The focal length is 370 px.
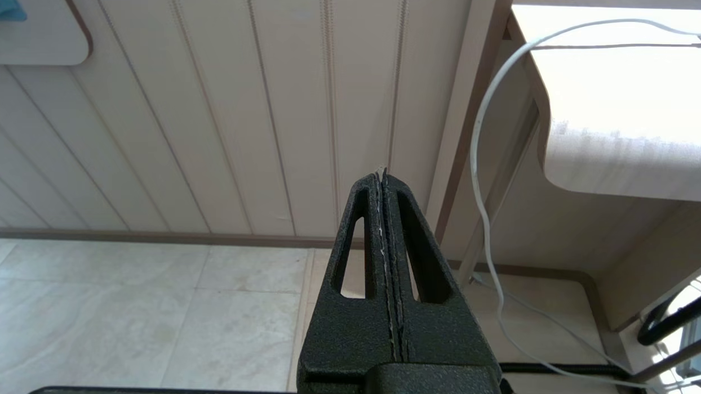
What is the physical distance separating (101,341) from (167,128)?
1.788ft

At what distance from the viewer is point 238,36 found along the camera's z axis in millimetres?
609

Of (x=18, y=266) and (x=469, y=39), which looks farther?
(x=18, y=266)

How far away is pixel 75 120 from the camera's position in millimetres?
747

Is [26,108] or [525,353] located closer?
[26,108]

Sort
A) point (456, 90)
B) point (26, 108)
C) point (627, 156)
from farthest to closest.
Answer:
point (26, 108)
point (456, 90)
point (627, 156)

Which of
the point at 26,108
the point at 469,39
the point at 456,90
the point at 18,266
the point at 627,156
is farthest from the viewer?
the point at 18,266

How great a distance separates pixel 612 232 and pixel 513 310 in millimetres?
299

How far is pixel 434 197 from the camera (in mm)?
795

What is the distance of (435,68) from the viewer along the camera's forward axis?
63.1 centimetres

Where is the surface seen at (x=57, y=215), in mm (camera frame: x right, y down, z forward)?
(-797, 50, 985)

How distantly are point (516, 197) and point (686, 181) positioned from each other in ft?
1.786

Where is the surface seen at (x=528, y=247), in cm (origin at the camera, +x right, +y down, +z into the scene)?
(45.2, 12.9, 93.3)

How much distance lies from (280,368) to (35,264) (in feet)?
2.587

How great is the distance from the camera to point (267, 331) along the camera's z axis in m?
0.852

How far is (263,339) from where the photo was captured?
839 mm

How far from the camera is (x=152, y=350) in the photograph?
0.840m

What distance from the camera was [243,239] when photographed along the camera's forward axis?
1010mm

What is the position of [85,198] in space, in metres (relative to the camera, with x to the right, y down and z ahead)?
(-0.676, 0.005, 0.926)

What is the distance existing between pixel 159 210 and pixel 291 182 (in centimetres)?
37.6

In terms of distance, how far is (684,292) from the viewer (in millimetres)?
896

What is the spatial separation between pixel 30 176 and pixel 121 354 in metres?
0.483

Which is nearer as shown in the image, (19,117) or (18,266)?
(19,117)
